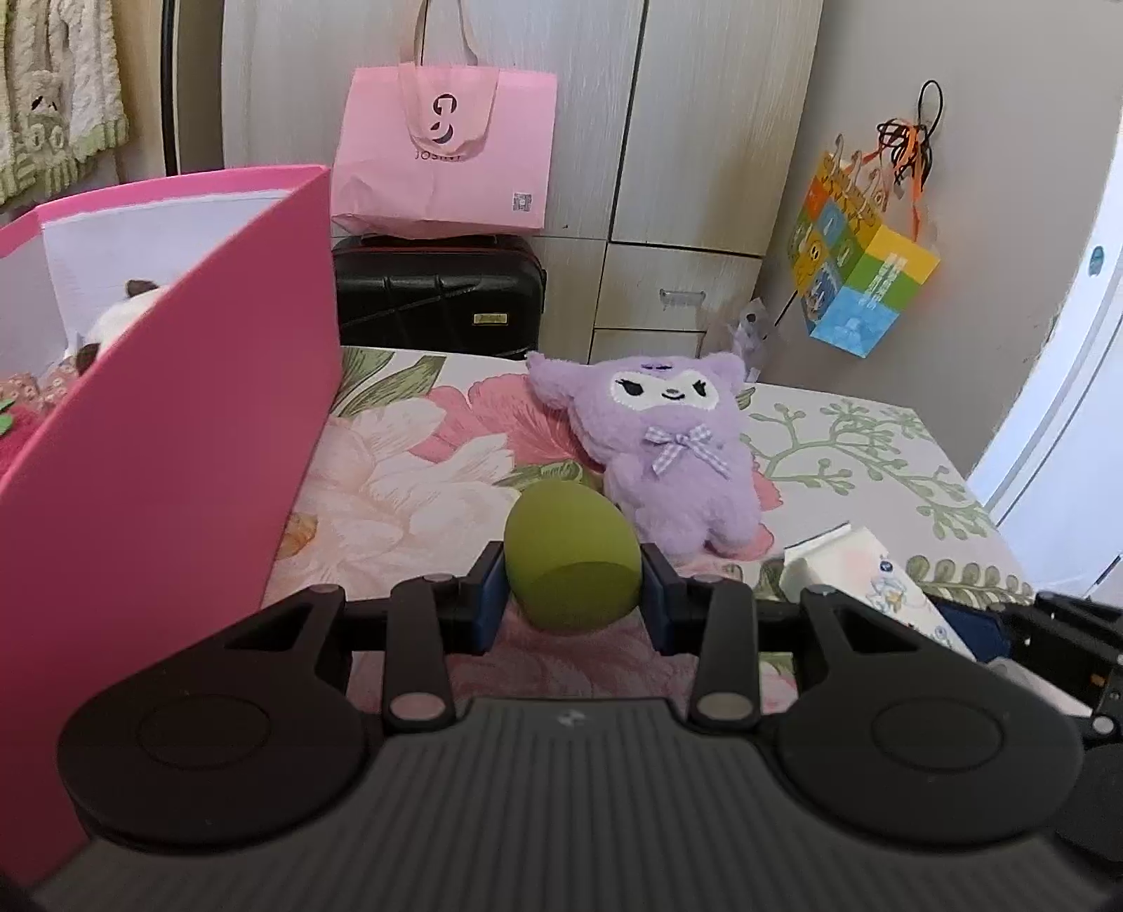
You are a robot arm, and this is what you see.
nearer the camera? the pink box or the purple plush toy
the pink box

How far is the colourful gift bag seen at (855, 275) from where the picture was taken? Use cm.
57.7 centimetres

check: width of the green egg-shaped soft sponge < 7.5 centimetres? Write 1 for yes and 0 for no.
1

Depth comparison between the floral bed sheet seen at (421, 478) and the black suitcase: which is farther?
the black suitcase

